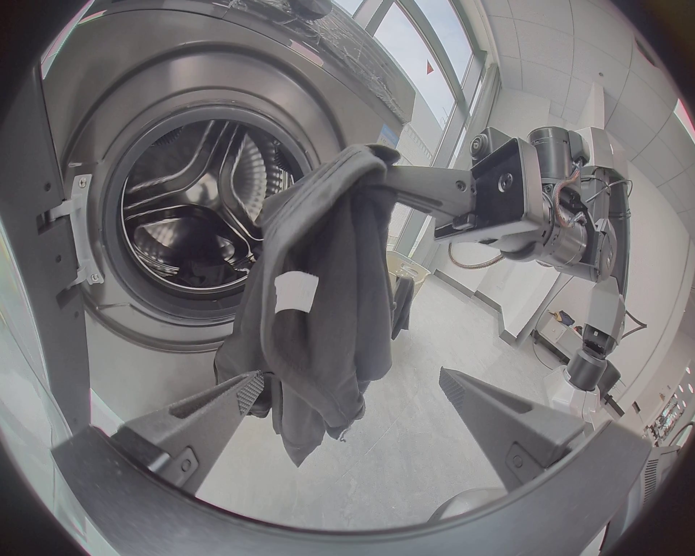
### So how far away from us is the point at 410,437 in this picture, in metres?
Maybe 0.474 metres.

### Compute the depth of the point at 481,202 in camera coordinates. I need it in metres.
The camera is 0.100 metres from the point at 481,202.

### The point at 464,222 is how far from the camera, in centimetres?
The depth is 11.0 centimetres.

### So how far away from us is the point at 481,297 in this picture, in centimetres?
Around 220.2 centimetres.

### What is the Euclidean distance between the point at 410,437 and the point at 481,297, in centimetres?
237.3 centimetres

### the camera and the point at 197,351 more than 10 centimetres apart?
yes

